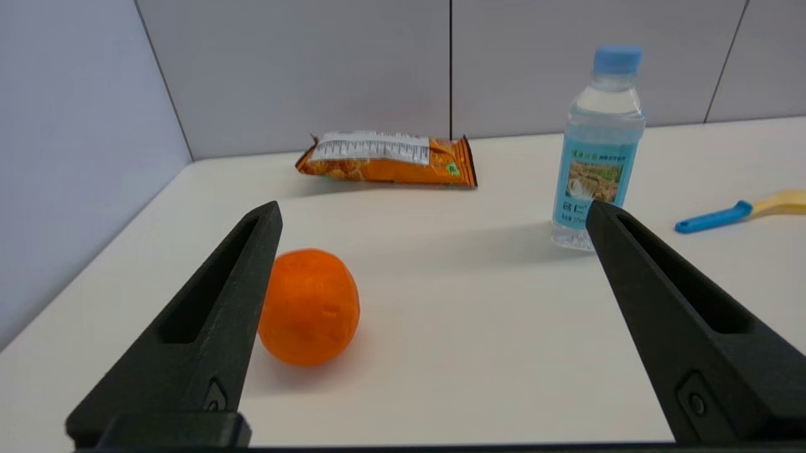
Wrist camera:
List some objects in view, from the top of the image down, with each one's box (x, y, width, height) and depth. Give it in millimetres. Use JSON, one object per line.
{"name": "clear plastic water bottle", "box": [552, 46, 93, 204], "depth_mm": 314}
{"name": "orange snack bag", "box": [296, 131, 181, 56], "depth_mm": 488}
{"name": "blue and yellow spatula", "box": [675, 190, 131, 43], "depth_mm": 407}
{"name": "orange ball", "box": [258, 249, 102, 117], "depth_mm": 253}

